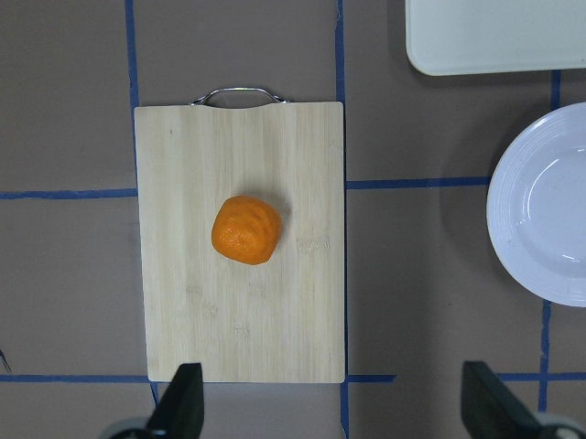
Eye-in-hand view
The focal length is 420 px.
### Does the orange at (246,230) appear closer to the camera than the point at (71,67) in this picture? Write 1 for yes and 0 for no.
1

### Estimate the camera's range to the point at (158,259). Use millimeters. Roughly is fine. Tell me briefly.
Estimated at 510 millimeters.

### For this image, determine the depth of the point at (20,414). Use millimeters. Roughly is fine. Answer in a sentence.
I'd say 548 millimeters.

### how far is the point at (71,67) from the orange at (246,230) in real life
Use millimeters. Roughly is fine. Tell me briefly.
Roughly 293 millimeters in a straight line.

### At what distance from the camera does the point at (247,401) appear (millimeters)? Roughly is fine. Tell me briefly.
Looks like 532 millimeters.

